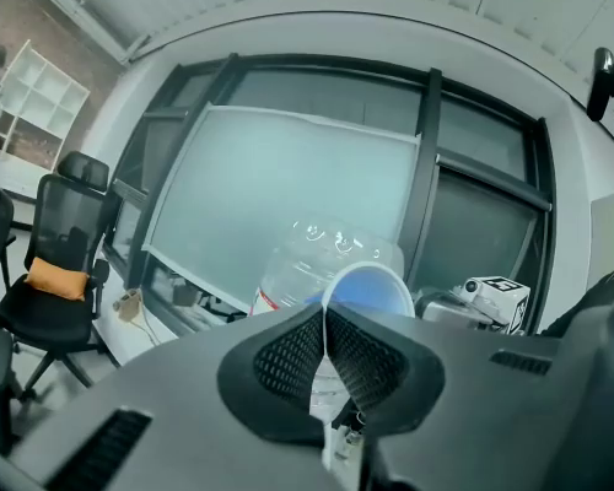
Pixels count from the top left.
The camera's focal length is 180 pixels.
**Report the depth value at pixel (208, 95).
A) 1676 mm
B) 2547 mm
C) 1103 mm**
C)

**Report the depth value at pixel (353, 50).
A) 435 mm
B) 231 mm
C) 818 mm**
C)

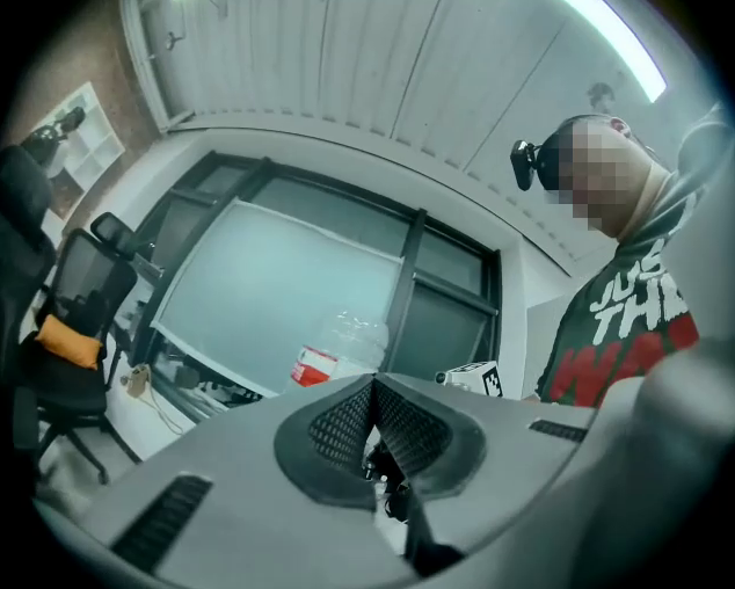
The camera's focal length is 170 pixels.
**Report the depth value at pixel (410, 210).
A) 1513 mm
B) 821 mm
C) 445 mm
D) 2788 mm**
A)

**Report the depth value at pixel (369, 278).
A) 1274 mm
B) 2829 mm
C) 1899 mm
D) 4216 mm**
A)

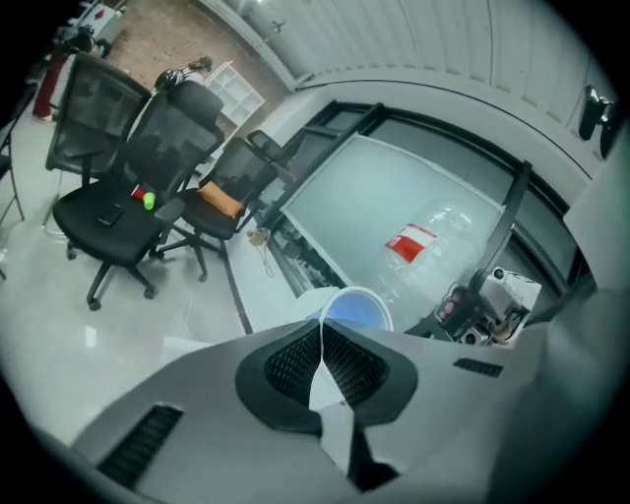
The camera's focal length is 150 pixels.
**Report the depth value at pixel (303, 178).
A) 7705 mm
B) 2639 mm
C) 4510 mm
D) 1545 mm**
D)

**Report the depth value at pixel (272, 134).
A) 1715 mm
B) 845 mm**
A)

